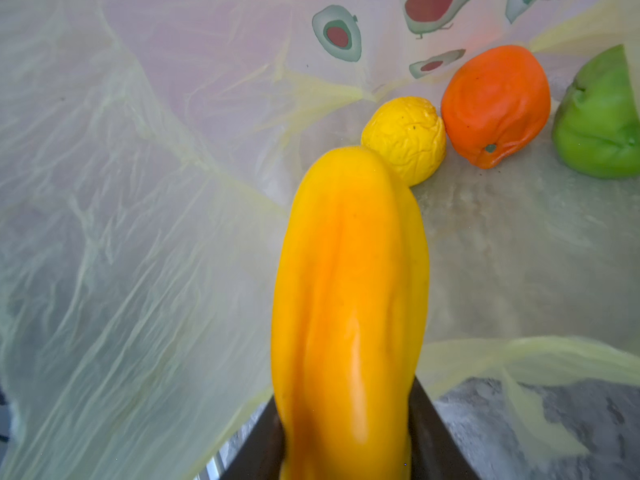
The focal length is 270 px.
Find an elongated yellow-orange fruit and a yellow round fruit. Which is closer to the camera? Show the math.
Elongated yellow-orange fruit: pixel (346, 268), depth ≈ 7.2 cm
Yellow round fruit: pixel (407, 137), depth ≈ 20.3 cm
Depths: 7.2 < 20.3
Answer: elongated yellow-orange fruit
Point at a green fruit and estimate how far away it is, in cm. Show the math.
Position in the image: (598, 129)
Edge pixels: (581, 68), (613, 178)
Apparent size = sqrt((613 - 581)^2 + (178 - 68)^2) = 115 px
Real size ≈ 7.0 cm
Depth = focal length * real size / apparent size = 270 * 7.0 / 115 = 16.4 cm
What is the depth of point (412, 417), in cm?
7.4
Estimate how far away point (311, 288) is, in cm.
7.5
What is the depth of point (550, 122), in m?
0.229
